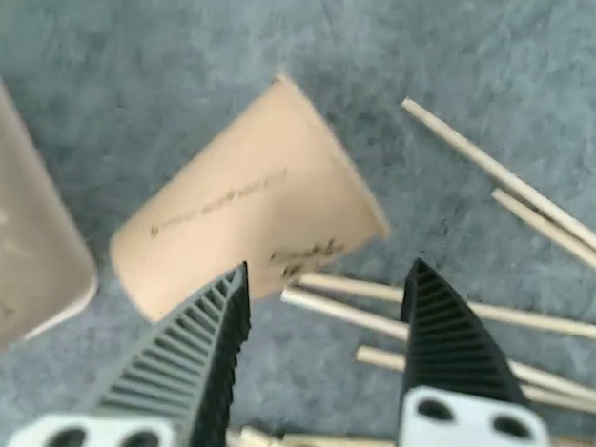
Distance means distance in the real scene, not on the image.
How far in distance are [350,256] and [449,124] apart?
0.265 feet

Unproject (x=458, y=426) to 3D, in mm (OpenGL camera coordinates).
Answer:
(26, -33, -71)

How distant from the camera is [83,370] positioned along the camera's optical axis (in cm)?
20.3

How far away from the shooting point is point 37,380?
0.662 feet

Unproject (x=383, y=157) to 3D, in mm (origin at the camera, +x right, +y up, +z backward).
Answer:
(42, 32, -209)

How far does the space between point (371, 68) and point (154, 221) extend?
0.410 feet

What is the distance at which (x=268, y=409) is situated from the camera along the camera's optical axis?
20.9 cm

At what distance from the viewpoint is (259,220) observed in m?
0.145

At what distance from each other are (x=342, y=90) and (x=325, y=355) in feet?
0.422

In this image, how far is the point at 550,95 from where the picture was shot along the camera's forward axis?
0.214m

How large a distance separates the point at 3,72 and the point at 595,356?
0.319 metres

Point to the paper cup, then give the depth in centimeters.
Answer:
(253, 213), 14.5 centimeters

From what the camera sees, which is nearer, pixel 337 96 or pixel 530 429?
pixel 530 429

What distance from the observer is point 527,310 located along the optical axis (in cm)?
21.7

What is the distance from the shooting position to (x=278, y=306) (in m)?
0.208

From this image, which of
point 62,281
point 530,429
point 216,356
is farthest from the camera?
point 62,281

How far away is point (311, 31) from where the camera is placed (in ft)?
0.673

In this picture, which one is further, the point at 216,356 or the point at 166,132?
the point at 166,132
